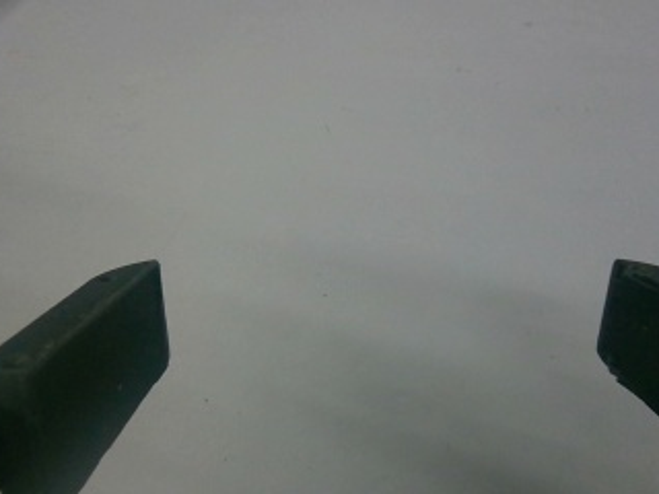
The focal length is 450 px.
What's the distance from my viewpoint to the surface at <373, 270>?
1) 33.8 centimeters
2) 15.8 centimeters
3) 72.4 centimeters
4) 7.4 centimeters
2)

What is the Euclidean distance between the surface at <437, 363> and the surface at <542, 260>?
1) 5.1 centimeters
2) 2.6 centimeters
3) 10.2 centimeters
1)

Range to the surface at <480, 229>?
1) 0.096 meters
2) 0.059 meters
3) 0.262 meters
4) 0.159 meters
4)

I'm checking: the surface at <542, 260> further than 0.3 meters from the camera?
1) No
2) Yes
1)

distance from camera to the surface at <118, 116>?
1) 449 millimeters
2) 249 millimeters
2)

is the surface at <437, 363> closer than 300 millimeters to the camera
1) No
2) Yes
2)

